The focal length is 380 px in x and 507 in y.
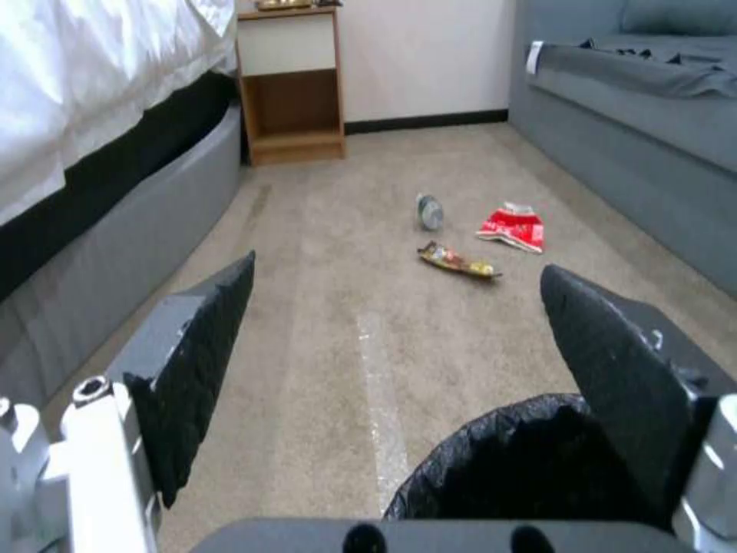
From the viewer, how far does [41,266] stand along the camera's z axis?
0.59 m

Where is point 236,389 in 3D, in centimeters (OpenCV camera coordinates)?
(-22.9, 14.7, 64.8)

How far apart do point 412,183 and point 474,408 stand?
33.01 inches

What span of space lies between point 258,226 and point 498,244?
0.69 m

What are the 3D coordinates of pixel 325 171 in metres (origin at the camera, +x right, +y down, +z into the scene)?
(-0.169, -0.307, 1.468)

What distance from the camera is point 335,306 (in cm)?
81.6

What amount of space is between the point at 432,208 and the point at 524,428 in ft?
2.72

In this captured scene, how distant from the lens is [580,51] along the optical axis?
3.870ft

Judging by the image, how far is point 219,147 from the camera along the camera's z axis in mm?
1170

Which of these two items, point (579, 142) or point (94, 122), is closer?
point (94, 122)

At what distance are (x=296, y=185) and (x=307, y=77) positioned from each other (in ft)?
1.66

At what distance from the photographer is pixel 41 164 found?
0.51 metres

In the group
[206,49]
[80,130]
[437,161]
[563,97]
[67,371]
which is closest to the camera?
[80,130]

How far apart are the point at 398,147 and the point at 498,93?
59.5 centimetres

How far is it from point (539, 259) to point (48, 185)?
0.95 metres

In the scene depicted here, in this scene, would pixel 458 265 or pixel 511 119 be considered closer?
pixel 458 265

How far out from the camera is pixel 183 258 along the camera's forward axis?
3.249 feet

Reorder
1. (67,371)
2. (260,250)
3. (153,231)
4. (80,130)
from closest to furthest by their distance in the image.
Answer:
1. (80,130)
2. (67,371)
3. (153,231)
4. (260,250)

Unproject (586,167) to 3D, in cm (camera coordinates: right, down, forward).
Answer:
(70.0, -26.3, 120.6)

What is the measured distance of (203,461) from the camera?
0.55m

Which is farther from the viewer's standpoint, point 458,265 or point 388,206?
point 388,206

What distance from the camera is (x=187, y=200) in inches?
39.23

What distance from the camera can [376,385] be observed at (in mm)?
640
